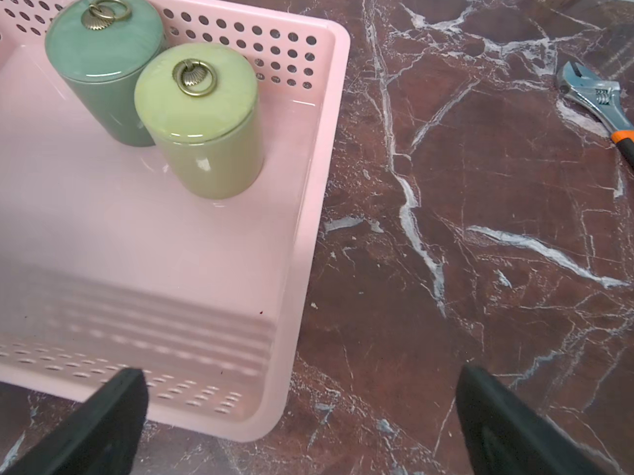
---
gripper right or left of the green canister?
right
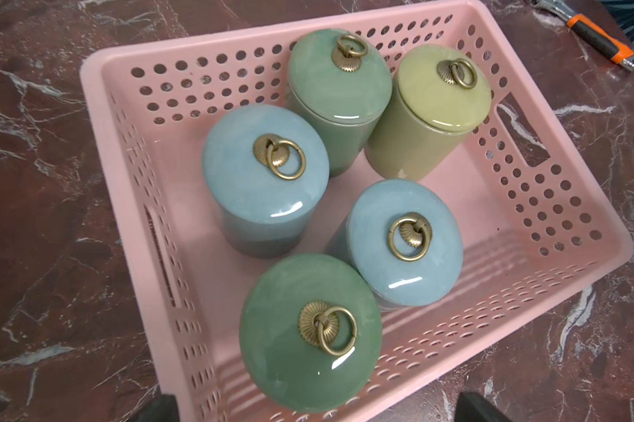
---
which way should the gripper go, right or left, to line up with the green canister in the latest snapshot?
right
